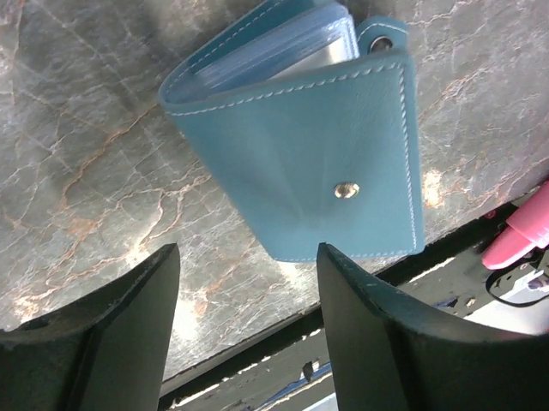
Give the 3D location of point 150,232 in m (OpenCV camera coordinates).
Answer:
(-0.057, 0.012, 0.167)

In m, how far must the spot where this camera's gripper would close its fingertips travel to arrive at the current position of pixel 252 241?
0.050

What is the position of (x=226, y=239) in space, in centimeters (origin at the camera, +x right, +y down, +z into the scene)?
(-2.5, 1.7, 19.0)

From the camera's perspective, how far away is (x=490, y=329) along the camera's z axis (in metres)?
0.074

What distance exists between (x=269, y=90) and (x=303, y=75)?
11 mm

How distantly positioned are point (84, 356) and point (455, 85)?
20.4 cm

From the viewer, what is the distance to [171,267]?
0.422ft

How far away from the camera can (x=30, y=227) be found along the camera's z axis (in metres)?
0.141

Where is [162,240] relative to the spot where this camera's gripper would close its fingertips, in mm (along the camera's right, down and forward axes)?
(-42, -3, 23)

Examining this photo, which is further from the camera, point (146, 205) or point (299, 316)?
point (299, 316)

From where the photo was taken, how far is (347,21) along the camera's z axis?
0.123 m

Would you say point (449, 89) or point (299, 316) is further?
point (299, 316)

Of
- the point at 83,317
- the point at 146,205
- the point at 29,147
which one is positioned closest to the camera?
the point at 83,317

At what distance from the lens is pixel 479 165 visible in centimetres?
24.7

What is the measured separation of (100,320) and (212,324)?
159 millimetres

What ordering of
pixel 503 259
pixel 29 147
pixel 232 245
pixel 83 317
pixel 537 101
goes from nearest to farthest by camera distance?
pixel 83 317, pixel 29 147, pixel 232 245, pixel 537 101, pixel 503 259

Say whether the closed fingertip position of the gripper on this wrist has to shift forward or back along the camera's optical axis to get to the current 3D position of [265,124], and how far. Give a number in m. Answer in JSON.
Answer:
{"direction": "back", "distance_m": 0.026}

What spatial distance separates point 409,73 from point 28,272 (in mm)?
163

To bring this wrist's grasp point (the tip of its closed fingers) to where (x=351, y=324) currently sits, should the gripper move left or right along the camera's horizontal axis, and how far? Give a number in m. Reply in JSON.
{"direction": "right", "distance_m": 0.032}

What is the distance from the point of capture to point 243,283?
0.706 feet

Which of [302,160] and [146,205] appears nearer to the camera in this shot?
[302,160]

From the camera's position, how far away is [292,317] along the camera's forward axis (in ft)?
0.857

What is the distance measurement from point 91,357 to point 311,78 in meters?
0.090

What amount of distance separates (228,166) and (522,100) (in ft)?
0.629

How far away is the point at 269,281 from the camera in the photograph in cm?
22.4

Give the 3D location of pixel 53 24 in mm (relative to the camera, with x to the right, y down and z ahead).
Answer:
(-67, -55, 109)

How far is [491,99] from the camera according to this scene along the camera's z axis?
21.5cm
